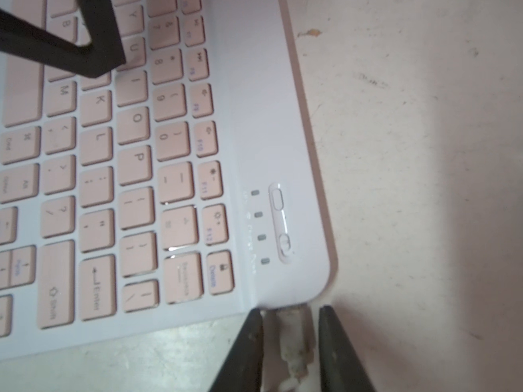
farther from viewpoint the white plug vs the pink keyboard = the pink keyboard
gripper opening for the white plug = 11 mm
